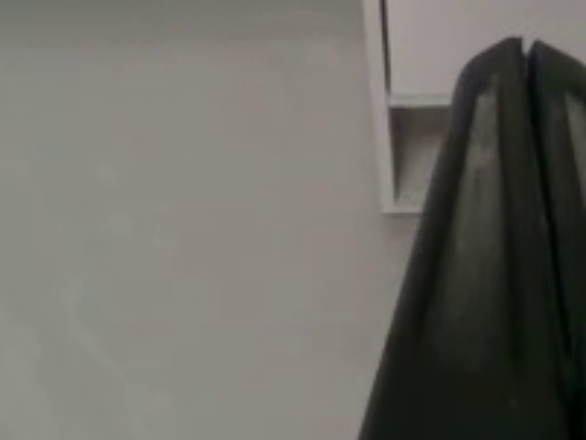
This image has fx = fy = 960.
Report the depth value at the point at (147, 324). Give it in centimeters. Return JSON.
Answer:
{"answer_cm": 66.1}
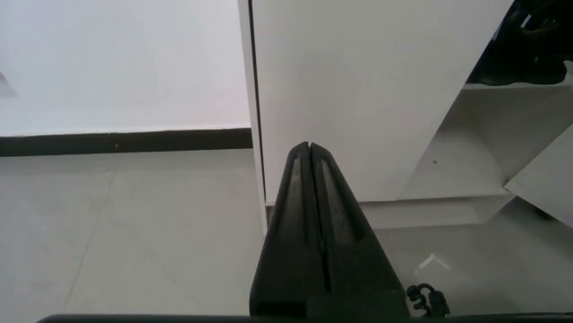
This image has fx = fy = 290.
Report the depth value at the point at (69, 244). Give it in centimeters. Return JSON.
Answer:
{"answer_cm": 58.8}
